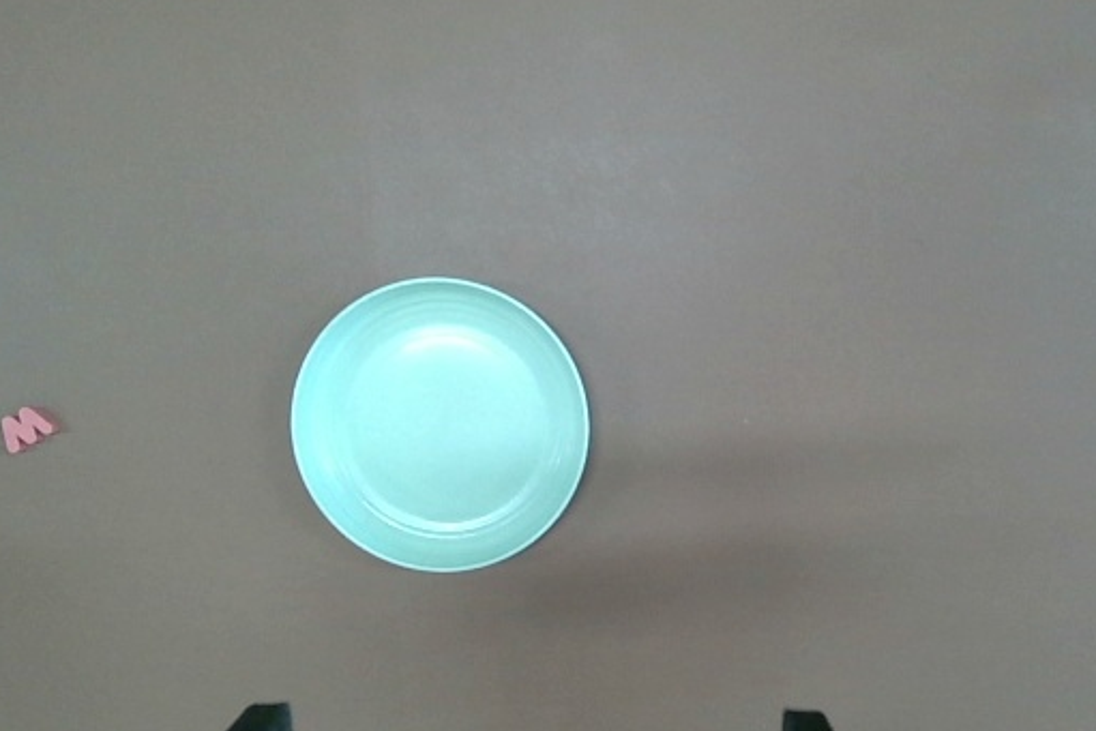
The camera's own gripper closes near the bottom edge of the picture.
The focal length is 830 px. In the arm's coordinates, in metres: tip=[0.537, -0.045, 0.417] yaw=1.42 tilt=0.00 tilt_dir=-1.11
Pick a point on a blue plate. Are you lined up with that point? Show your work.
Blue plate: at (438, 416)
Spot straight below the gripper: (579, 445)
Gap right in the image: about -0.097 m
Gap up in the image: about 0.018 m
Image right, in the arm's axes = (cos(yaw), sin(yaw)) = (cos(1.42), sin(1.42)) = (0.150, 0.989)
Image up, in the arm's axes = (-sin(yaw), cos(yaw)) = (-0.989, 0.150)
Move = gap right * image right + gap up * image up = -0.097 * (0.150, 0.989) + 0.018 * (-0.989, 0.150) = (-0.032, -0.093) m
Target = tip + move = (0.537, -0.045) + (-0.032, -0.093) = (0.505, -0.138) m
Distance to move = sqrt((-0.032)^2 + (-0.093)^2) = 0.098 m
Lined up (within 0.02 m)? 0.098 >= 0.02, so no
